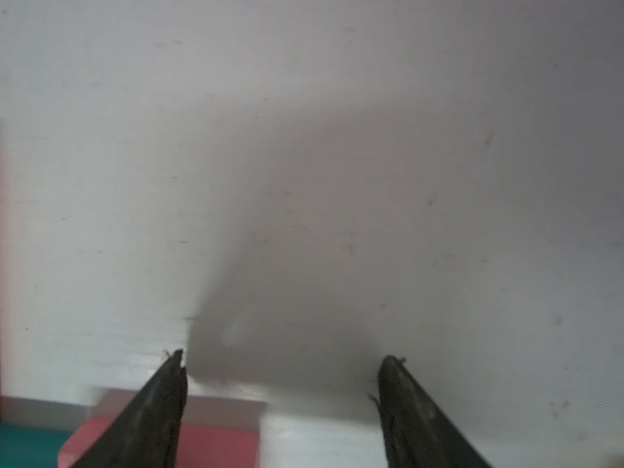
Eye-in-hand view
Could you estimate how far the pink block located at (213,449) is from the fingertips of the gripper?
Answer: Approx. 3.2 centimetres
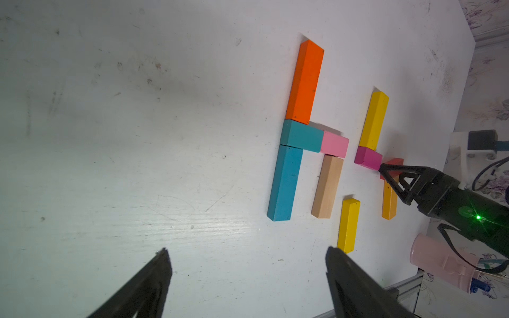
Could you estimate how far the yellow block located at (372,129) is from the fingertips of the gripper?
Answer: Approx. 30.5 centimetres
